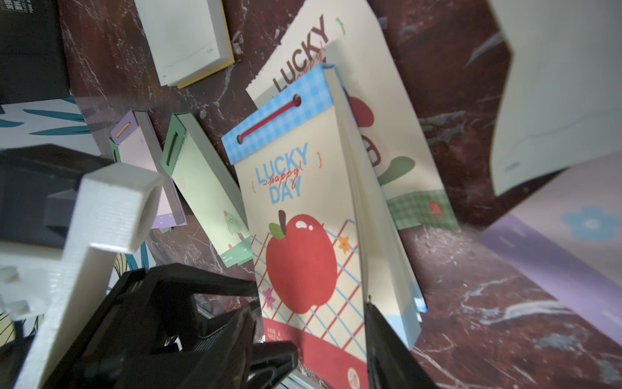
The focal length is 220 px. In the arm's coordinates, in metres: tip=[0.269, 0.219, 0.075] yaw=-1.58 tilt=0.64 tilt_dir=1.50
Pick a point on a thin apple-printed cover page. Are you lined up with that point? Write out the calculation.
Thin apple-printed cover page: at (333, 33)
Going straight down, the gripper lands at: (329, 287)
Error right in the picture ≈ -0.028 m
Error up in the picture ≈ 0.107 m
Picture right, in the arm's axes = (cos(yaw), sin(yaw)) = (cos(-1.58), sin(-1.58)) = (-0.009, -1.000)
Picture up, in the arm's axes = (-sin(yaw), cos(yaw)) = (1.000, -0.009)
Move = error right × picture right + error up × picture up = -0.028 × (-0.009, -1.000) + 0.107 × (1.000, -0.009) = (0.107, 0.027) m
Target = tip + move = (0.269, 0.219) + (0.107, 0.027) = (0.376, 0.246) m
Length of the move = √(0.107² + 0.027²) = 0.110 m
Lined up (within 0.02 m)? 0.110 ≥ 0.02, so no
